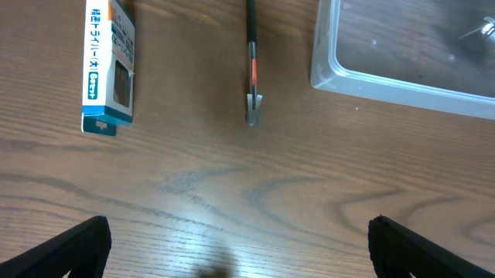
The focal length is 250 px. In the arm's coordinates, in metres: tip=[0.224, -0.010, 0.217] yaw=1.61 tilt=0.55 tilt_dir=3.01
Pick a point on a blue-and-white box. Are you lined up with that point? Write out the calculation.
Blue-and-white box: pixel (110, 25)
Where the gripper would land: (229, 180)
Gap right in the picture ≈ -0.123 m
Gap up in the picture ≈ 0.159 m
Picture right, in the arm's axes = (cos(yaw), sin(yaw)) = (cos(1.61), sin(1.61)) = (-0.039, 0.999)
Picture up, in the arm's axes = (-sin(yaw), cos(yaw)) = (-0.999, -0.039)
Move = gap right × picture right + gap up × picture up = -0.123 × (-0.039, 0.999) + 0.159 × (-0.999, -0.039) = (-0.154, -0.129) m
Goal = tip + move = (0.224, -0.010) + (-0.154, -0.129) = (0.070, -0.139) m
Distance to move = √((-0.154)² + (-0.129)²) = 0.201 m
Lined up (within 0.02 m)? 0.201 ≥ 0.02, so no
